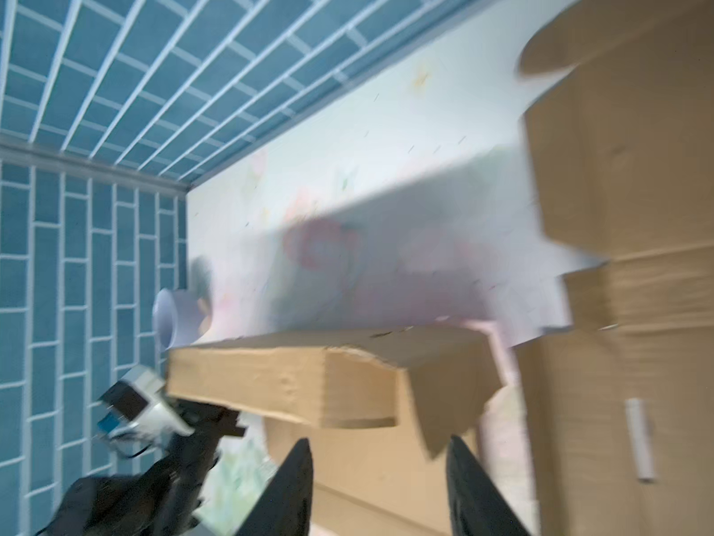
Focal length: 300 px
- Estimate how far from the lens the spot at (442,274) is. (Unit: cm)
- Around 32.8 cm
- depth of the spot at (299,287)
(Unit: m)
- Around 0.487 m
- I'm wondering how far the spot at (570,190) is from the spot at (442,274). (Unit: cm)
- Around 13.6 cm
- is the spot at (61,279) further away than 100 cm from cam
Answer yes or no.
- No
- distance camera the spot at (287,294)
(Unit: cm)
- Around 50.5 cm
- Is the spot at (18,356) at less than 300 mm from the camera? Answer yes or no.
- No
